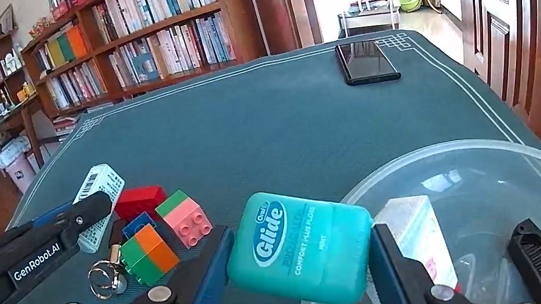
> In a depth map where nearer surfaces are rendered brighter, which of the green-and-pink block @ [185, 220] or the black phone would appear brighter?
the green-and-pink block
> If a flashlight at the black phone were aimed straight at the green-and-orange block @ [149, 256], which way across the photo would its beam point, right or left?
left
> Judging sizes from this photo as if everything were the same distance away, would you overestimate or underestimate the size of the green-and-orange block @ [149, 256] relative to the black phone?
overestimate
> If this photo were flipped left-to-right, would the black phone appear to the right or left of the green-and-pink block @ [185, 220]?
left
